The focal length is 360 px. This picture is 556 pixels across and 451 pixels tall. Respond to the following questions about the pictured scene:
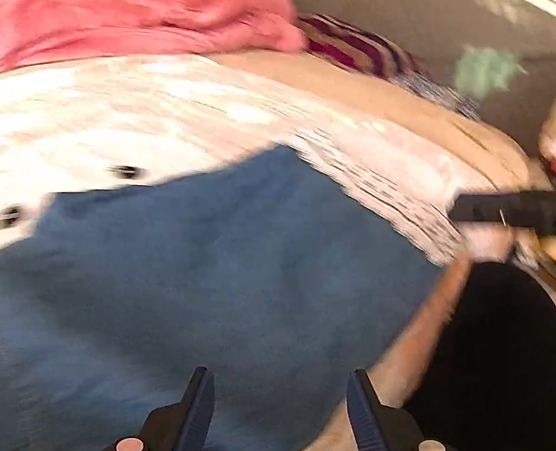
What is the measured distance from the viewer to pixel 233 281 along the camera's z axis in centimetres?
20.7

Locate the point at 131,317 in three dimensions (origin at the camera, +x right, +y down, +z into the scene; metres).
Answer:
(-0.075, 0.045, 0.170)

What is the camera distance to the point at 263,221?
10.33 inches

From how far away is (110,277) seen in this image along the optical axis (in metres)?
0.184

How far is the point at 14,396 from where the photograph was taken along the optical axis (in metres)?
0.114

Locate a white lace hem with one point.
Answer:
(402, 196)

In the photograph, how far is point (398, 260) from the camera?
10.52 inches

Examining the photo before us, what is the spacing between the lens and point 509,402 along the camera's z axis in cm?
20.2

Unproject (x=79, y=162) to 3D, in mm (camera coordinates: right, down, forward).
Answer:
(-190, -68, 311)

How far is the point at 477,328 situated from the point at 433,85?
1.198 metres

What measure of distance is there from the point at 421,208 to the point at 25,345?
12.70 inches

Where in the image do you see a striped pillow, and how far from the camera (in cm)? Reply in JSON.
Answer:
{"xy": [361, 49], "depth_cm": 118.5}

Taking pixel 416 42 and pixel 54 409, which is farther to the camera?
pixel 416 42

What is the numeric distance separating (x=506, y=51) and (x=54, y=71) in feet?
4.711

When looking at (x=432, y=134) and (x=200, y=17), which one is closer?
(x=432, y=134)

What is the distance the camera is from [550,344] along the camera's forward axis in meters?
0.231

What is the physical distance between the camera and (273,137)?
43.5 centimetres

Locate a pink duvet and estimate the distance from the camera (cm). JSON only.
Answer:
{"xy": [78, 37], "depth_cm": 66.5}

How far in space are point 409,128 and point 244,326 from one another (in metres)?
0.598

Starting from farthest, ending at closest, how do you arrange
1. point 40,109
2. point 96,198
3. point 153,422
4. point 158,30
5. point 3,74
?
point 158,30
point 3,74
point 40,109
point 96,198
point 153,422
